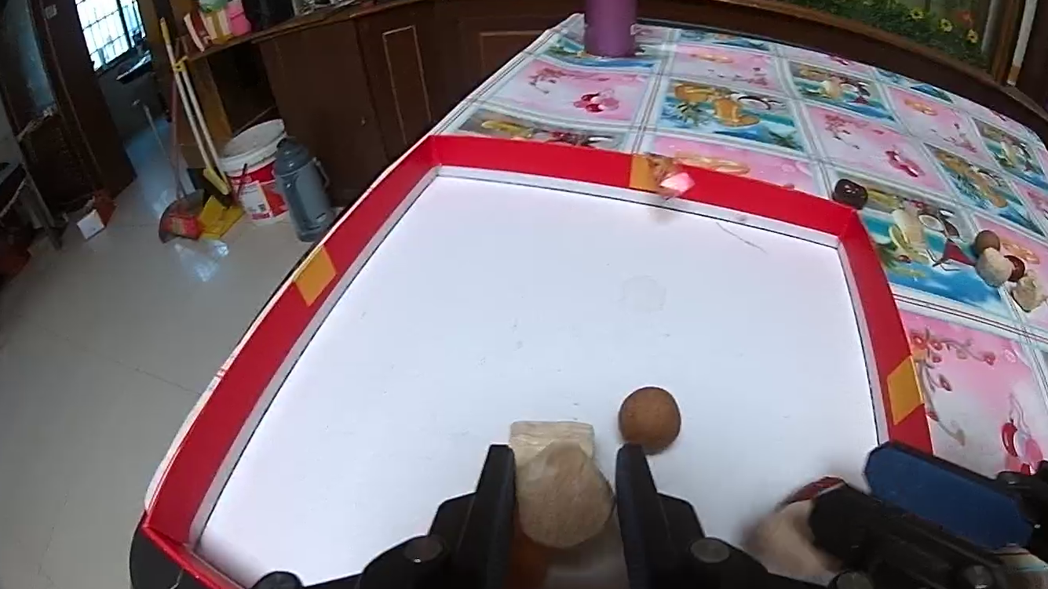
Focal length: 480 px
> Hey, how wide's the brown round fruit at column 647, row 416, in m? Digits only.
0.021
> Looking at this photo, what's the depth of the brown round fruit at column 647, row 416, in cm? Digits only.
15.4
